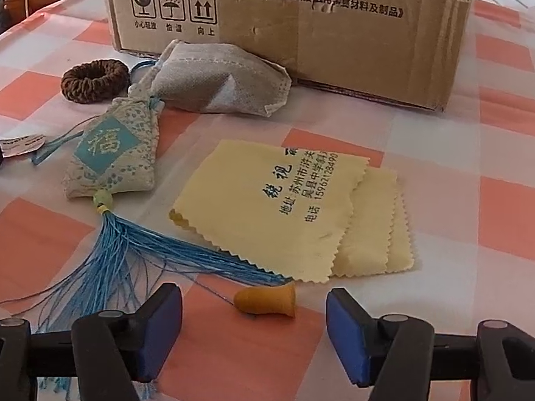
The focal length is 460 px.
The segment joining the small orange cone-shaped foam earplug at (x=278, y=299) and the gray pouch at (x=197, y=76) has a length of 0.15 meters.
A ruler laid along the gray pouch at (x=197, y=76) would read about 0.09 meters.
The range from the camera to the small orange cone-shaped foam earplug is 0.16 meters.
